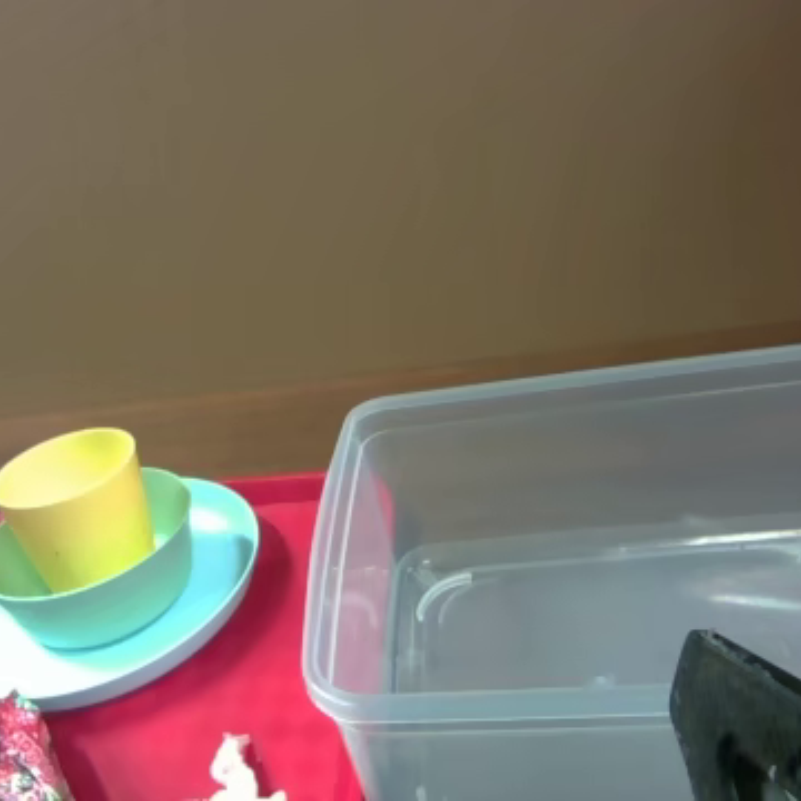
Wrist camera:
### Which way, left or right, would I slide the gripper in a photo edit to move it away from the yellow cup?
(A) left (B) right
B

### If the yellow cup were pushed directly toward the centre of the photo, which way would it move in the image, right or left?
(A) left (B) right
B

